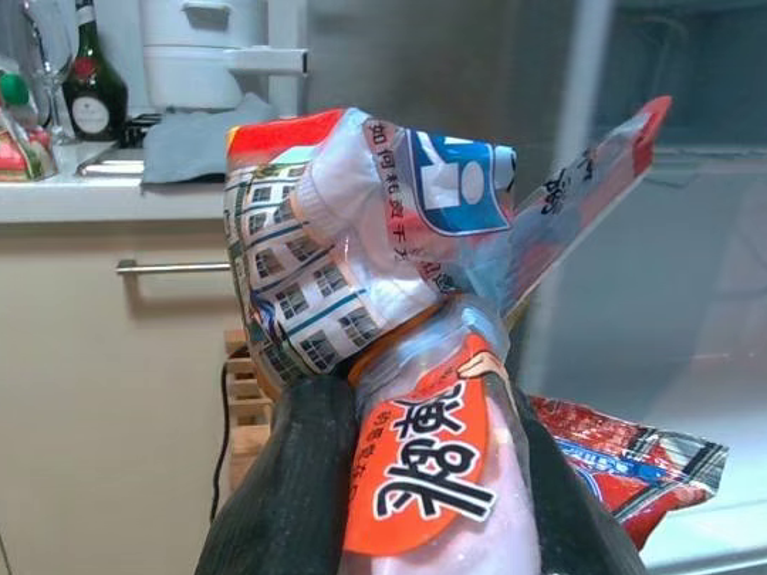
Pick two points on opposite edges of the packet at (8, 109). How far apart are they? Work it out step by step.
Real size ~ 12.0 cm
Edges: (8, 58), (8, 181)
Apparent size = 181 - 58 = 123 px
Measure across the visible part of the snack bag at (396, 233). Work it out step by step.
Real size ~ 6.7 cm
Edges: (232, 264), (624, 192)
Apparent size = sqrt((624 - 232)**2 + (264 - 192)**2) = 399 px
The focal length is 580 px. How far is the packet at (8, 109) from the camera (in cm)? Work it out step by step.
Depth = focal length * real size / apparent size = 580 * 12.0 / 123 = 56.6 cm
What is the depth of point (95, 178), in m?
0.583
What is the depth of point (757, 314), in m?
0.487
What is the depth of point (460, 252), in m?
0.081
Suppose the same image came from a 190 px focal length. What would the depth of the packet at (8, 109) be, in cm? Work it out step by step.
Depth = focal length * real size / apparent size = 190 * 12.0 / 123 = 18.5 cm
